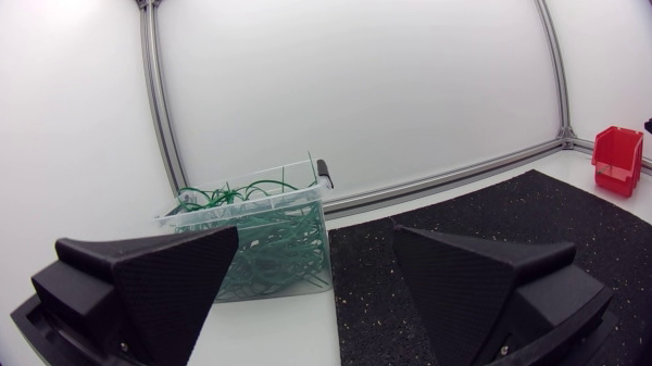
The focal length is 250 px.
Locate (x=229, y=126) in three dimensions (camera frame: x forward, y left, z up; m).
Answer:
(0.581, 0.244, 0.142)

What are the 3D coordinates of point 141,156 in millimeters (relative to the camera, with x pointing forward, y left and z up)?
(461, 433, 55)

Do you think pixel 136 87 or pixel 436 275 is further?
pixel 136 87

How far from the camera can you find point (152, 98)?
0.499 meters

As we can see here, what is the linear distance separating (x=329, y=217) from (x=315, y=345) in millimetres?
373

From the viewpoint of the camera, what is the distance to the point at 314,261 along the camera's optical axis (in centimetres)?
33.8

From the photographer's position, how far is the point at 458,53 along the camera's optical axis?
0.549 m

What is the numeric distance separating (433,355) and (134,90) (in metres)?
0.752

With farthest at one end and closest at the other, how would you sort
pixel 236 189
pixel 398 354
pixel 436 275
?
1. pixel 236 189
2. pixel 398 354
3. pixel 436 275

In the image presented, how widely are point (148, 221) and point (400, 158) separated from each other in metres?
0.641

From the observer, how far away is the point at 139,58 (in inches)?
17.81

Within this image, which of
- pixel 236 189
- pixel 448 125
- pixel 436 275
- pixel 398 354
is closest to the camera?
pixel 436 275

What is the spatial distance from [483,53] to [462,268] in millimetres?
759

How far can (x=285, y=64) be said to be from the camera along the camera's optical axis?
21.44 inches

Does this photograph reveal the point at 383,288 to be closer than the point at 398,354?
No

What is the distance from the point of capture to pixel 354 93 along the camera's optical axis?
1.881ft

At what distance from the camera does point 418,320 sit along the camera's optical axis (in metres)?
0.247

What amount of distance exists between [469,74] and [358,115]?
36.2cm

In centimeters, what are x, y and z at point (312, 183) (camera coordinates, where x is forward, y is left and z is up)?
(45.1, 2.5, 0.0)

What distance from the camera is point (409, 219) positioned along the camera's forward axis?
0.488 meters

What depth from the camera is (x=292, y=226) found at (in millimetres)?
310

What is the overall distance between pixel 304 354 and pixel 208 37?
0.702 meters

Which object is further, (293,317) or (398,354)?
(293,317)
